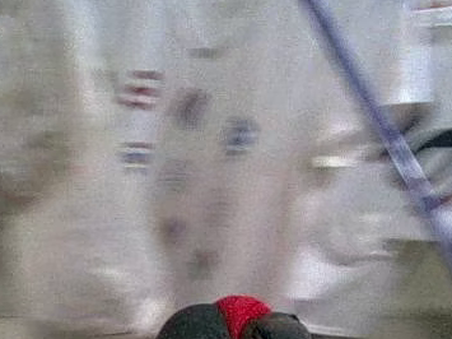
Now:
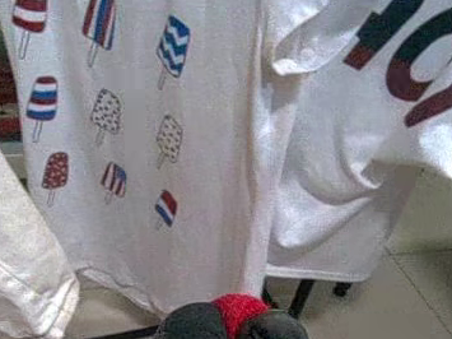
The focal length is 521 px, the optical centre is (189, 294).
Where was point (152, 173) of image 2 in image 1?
[204, 229]
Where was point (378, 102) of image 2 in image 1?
[389, 190]
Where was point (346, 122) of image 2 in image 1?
[361, 202]
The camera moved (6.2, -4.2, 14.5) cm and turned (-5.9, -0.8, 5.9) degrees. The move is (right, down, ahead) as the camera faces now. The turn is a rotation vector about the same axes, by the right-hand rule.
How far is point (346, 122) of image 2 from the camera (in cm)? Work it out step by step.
In image 1: (361, 202)
Lens distortion: small
Without the rotation = (361, 202) rotated by (5.9, 0.8, -5.9) degrees = (360, 127)
Parallax in x = 360 − 346 = 14 px
Pixels from centre = 360 − 189 = 171 px
Depth = (focal length × move right − pixels from centre × move ahead) / parallax = (521 × 6.2 − 171 × 14.5) / 14 = (3230.2 − 2479.5) / 14 = 750.7 / 14 = 53.6 cm
